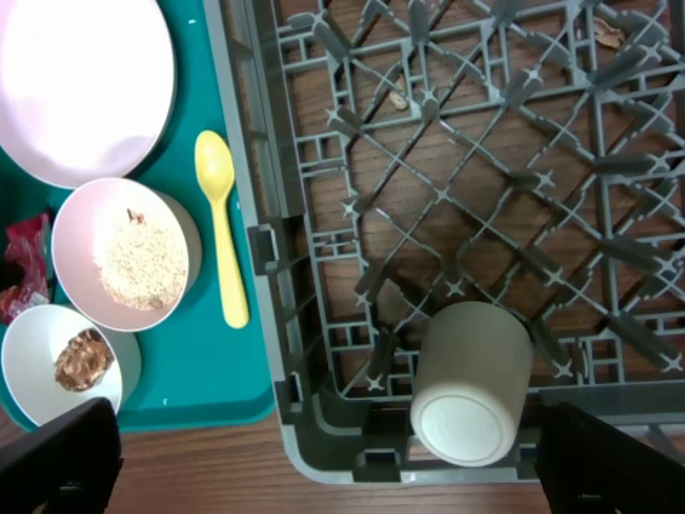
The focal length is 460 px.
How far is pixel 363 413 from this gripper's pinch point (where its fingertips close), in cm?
26.5

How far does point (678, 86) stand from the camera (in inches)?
11.41

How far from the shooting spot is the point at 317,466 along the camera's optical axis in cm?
28.8

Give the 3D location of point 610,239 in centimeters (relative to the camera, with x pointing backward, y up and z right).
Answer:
(-31.0, 1.2, 17.6)

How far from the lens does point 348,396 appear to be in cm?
37.0

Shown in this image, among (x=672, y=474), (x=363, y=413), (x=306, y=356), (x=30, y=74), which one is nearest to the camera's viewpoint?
(x=672, y=474)

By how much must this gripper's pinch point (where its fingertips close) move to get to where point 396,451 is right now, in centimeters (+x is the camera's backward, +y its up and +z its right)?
(-20.2, -9.0, 3.7)

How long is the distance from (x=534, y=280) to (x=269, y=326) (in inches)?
7.46

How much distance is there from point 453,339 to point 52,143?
0.368m

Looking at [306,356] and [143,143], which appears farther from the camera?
[143,143]

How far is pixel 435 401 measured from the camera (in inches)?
10.02

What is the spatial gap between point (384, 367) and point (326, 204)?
0.415 ft

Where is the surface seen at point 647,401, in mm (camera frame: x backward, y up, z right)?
(-303, -93, 196)

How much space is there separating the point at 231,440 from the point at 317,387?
0.432 ft

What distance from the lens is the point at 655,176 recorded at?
301 mm

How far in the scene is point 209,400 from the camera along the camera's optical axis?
0.410 metres

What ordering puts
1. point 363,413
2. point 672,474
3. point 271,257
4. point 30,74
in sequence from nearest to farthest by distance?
point 672,474, point 271,257, point 363,413, point 30,74

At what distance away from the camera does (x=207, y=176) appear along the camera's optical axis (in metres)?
0.360

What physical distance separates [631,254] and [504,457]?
146mm

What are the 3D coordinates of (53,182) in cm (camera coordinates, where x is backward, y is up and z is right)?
(-38.1, 6.3, -24.5)

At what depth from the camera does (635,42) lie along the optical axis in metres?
0.277

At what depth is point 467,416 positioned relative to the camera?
0.818 feet

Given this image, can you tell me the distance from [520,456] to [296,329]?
0.153 m

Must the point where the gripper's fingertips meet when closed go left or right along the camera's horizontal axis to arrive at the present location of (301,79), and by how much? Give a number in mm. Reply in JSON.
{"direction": "left", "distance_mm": 27}

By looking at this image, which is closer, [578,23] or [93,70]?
[578,23]

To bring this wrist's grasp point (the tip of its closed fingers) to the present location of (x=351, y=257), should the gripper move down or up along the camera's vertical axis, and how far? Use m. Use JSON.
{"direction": "up", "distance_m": 0.034}
